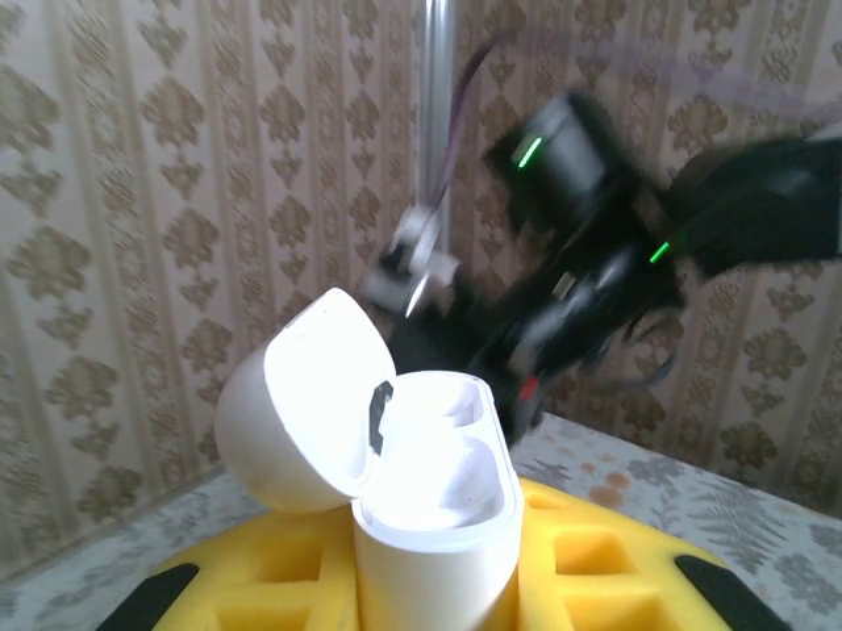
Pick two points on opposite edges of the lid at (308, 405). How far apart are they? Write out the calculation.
Actual span ≈ 2.1 cm
Edge pixels: (261, 349), (367, 474)
Span in the image = √((367 - 261)² + (474 - 349)²) = 164 px
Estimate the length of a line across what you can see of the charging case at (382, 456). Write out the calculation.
Actual span ≈ 4.1 cm
Edge pixels: (278, 334), (502, 596)
Span in the image = √((502 - 278)² + (596 - 334)²) = 345 px
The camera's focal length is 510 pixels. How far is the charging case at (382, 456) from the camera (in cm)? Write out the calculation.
Distance = focal length · actual span / span in the image = 510 · 4.1 / 345 = 6.1 cm
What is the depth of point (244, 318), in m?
0.673
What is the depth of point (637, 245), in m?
0.270
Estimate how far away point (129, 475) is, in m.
0.597
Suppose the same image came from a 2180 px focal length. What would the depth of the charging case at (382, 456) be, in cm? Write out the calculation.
Distance = focal length · actual span / span in the image = 2180 · 4.1 / 345 = 25.9 cm
